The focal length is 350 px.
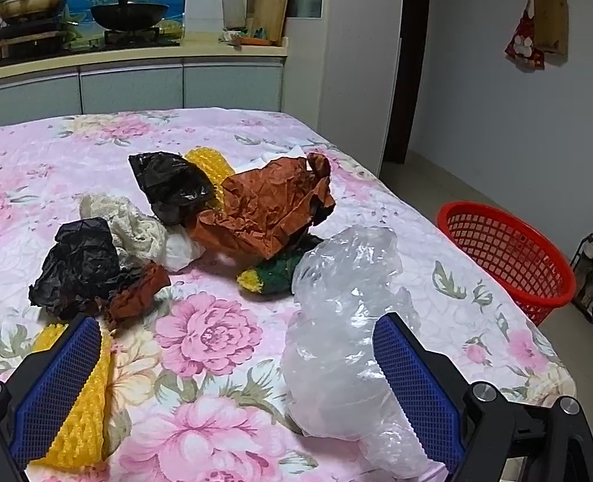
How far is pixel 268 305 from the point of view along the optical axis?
0.229m

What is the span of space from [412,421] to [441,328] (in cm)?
15.8

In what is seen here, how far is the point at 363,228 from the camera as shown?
0.538 feet

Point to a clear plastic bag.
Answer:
[344,334]

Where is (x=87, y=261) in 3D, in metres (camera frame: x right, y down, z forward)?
(-0.121, 0.013, 0.180)

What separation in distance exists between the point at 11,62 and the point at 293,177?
1253 mm

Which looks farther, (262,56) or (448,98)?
(448,98)

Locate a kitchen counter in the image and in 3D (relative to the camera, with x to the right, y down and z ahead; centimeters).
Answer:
(120, 56), at (-55.1, -60.3, 93.2)

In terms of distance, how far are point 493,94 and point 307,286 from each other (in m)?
2.219

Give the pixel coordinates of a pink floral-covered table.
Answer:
[6, 208]

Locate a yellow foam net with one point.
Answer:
(80, 409)

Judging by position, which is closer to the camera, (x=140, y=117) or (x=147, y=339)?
(x=147, y=339)

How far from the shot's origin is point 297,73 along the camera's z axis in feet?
3.764

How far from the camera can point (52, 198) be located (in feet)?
0.976

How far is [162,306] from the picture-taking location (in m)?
0.212

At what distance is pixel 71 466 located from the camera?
106mm

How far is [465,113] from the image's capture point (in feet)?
6.624

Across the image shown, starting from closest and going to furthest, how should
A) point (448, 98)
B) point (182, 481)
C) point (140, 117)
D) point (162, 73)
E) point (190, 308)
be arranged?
point (182, 481) → point (190, 308) → point (140, 117) → point (162, 73) → point (448, 98)

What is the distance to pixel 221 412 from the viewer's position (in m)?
0.158

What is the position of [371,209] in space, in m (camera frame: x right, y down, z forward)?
(0.077, -0.031, 0.353)
